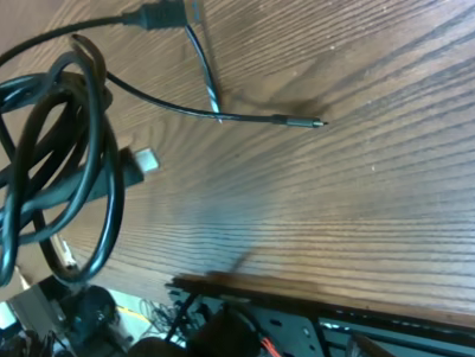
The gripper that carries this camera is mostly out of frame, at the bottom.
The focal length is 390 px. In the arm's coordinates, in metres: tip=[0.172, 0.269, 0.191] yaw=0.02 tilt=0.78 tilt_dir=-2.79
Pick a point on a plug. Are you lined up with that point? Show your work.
Plug: pixel (306, 121)
Where the gripper would land, going straight down: (452, 112)
Error right in the picture ≈ -0.086 m
Error up in the picture ≈ -0.033 m
Picture right, in the arm's axes = (cos(yaw), sin(yaw)) = (cos(0.02), sin(0.02)) = (1.000, 0.020)
Picture up, in the arm's axes = (-sin(yaw), cos(yaw)) = (-0.020, 1.000)
Move = error right · picture right + error up · picture up = -0.086 · (1.000, 0.020) + (-0.033) · (-0.020, 1.000) = (-0.085, -0.035) m
Goal = tip + move = (0.172, 0.269) + (-0.085, -0.035) = (0.087, 0.234) m
Distance to move = √((-0.085)² + (-0.035)²) = 0.092 m
Lined up (within 0.02 m)? 0.092 ≥ 0.02, so no
